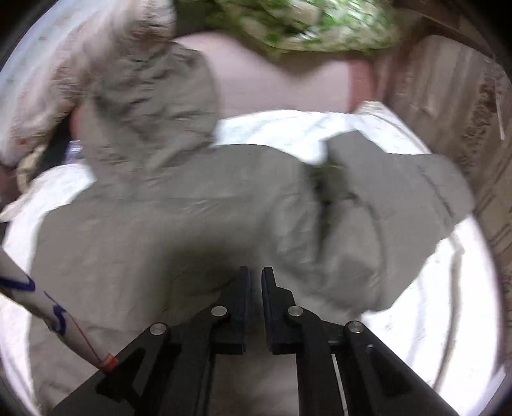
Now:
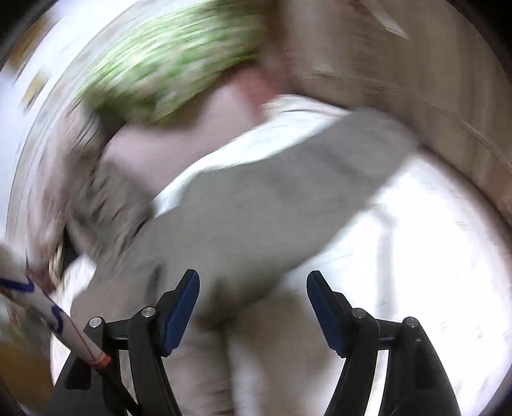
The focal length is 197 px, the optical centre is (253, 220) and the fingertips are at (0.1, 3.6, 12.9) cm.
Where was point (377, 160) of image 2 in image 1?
[459, 205]
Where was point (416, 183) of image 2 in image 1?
[469, 233]
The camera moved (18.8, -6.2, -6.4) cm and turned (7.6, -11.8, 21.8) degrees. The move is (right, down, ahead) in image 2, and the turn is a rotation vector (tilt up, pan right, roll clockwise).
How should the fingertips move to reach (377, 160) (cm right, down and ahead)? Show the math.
In image 1: (459, 205)
Lens distortion: too large to triangulate
Depth by eye: about 18.1 cm
Right of the camera: about 13.9 cm
Down from the camera: about -6.8 cm
Offset = (right, down, depth) - fingertips = (13.9, -6.8, 18.1) - (0.1, 3.6, 12.9) = (13.8, -10.4, 5.2) cm
If I closed now, would that point be between the fingertips? no
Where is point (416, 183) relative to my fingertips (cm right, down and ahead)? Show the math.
In image 1: (469, 233)
Lens distortion: too large to triangulate
Depth by eye: about 15.4 cm
Right of the camera: about 17.6 cm
Down from the camera: about -4.0 cm
Offset = (right, down, depth) - fingertips = (17.6, -4.0, 15.4) - (0.1, 3.6, 12.9) = (17.5, -7.6, 2.5) cm
If I closed now, would that point be between the fingertips? no
